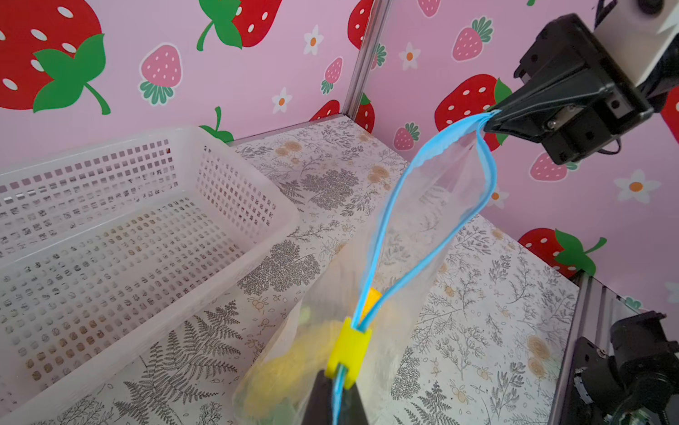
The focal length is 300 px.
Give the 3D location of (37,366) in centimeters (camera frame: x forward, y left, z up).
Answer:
(30.9, 31.1, -14.8)

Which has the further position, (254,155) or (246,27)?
(254,155)

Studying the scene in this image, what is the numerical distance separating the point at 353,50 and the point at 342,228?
0.52 meters

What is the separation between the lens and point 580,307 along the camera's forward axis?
61.6 centimetres

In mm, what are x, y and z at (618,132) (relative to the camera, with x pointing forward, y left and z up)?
(242, -220, 59)

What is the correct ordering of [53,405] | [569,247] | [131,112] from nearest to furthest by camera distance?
[53,405] < [131,112] < [569,247]

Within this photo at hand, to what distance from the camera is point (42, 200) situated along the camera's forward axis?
1.216 ft

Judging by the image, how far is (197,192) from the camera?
1.698 ft

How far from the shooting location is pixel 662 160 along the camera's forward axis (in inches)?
21.97

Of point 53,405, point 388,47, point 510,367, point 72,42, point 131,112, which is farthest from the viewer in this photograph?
point 388,47

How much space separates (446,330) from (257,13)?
2.068 feet

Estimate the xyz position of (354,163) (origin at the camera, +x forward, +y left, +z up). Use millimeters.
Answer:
(749, -34, 112)

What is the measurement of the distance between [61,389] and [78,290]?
0.18 m

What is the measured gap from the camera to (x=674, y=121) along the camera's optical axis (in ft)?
1.74

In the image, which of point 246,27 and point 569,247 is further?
point 569,247

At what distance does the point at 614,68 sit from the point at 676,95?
46.9 centimetres

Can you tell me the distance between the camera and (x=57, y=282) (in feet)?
1.21

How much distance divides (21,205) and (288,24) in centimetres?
53.2

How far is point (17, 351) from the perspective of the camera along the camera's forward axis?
1.022ft

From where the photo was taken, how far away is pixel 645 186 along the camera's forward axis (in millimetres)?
586

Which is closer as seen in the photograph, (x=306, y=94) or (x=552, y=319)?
(x=552, y=319)

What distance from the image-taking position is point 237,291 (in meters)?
0.43

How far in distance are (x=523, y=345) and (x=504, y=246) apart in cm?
22.8
